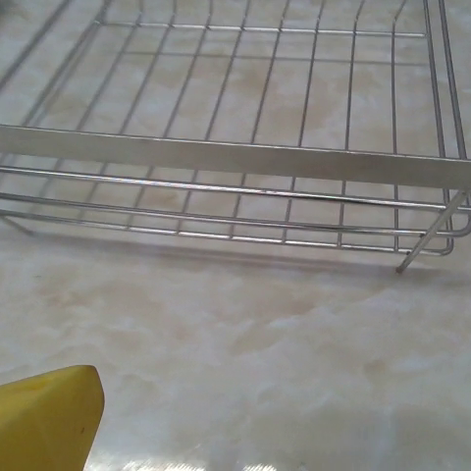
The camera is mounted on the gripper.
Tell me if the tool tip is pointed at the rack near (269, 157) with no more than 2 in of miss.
Yes.
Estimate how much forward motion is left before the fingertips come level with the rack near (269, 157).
The rack near (269, 157): 66 mm.
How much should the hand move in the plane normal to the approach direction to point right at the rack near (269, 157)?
Shift 7 mm left and 39 mm up.
